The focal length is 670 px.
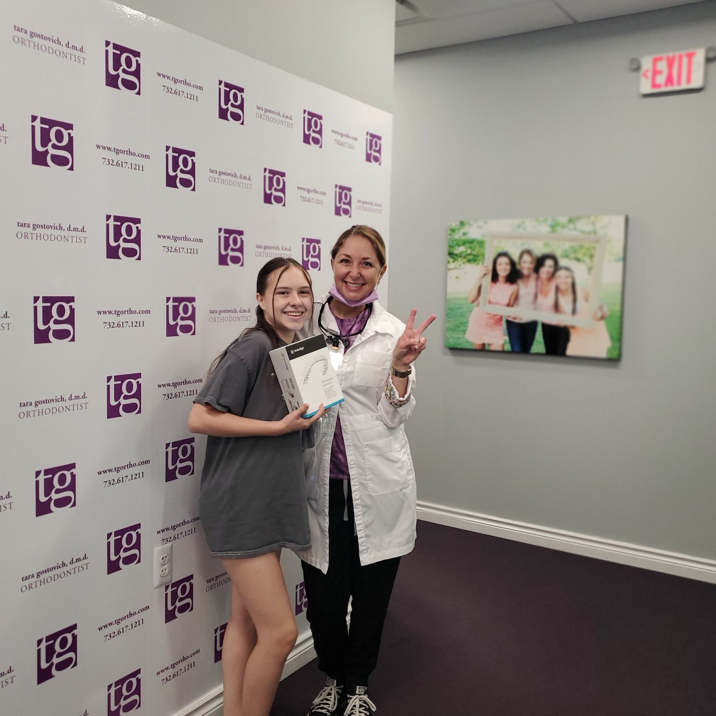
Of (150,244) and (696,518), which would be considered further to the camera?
(696,518)

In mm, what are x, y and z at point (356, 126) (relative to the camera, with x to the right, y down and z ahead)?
(-5, -957, 2788)

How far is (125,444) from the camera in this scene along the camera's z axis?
1970 mm

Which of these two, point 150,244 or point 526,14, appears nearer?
point 150,244

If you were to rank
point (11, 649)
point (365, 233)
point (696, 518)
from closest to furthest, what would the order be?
point (11, 649) → point (365, 233) → point (696, 518)

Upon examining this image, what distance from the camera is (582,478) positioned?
3.97 metres

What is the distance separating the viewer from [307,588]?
235 centimetres

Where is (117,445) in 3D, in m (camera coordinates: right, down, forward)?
(-0.69, 0.25, 1.95)

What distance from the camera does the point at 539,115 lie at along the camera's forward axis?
396cm

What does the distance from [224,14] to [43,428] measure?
141 centimetres

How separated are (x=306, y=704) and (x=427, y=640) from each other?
68 cm

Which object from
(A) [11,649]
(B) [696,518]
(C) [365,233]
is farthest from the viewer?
(B) [696,518]

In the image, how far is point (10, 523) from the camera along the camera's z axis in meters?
1.69

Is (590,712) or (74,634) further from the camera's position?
(590,712)

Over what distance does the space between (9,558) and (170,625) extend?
66cm

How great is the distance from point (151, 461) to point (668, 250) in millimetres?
2938

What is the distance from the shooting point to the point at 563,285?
12.8 ft

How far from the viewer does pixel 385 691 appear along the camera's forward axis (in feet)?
8.40

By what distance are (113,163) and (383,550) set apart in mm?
1452

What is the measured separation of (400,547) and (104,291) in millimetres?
1249

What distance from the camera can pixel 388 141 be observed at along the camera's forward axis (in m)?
2.99

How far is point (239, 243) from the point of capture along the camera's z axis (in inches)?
90.5

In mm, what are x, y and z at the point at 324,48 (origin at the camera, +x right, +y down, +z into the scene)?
(-129, -1199, 2608)
